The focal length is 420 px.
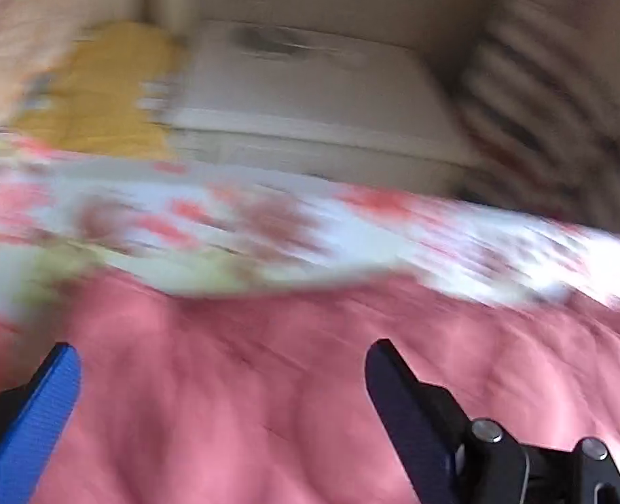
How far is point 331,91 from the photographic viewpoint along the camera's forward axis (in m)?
0.711

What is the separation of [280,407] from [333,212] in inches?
6.95

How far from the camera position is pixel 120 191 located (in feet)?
0.933

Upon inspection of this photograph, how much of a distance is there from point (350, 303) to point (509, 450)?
6.12 inches

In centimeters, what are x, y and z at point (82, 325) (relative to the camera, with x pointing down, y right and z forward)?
(3.4, -10.1, 16.7)

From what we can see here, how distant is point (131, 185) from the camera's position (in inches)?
11.41

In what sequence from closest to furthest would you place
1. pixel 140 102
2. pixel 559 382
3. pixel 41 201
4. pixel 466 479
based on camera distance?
1. pixel 466 479
2. pixel 559 382
3. pixel 41 201
4. pixel 140 102

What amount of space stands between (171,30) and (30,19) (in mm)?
309

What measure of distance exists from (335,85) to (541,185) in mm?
438

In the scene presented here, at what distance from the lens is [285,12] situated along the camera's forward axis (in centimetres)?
82.7

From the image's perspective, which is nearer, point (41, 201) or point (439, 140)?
point (41, 201)

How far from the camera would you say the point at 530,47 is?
63.3 cm

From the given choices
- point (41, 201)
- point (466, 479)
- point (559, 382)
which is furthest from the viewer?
point (41, 201)

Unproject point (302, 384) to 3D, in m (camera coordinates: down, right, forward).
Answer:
(0.059, -0.002, 0.182)

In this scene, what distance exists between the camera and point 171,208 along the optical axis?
28.6 centimetres

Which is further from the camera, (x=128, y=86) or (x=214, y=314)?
(x=128, y=86)

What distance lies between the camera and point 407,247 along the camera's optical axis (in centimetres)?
31.8

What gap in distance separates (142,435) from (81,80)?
665 mm

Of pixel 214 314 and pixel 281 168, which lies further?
pixel 281 168

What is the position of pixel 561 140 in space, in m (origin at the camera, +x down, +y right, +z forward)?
(-0.193, 0.475, 0.659)

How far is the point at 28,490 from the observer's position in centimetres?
6.3

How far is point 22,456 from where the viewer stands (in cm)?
6.4

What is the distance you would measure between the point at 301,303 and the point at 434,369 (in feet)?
0.252
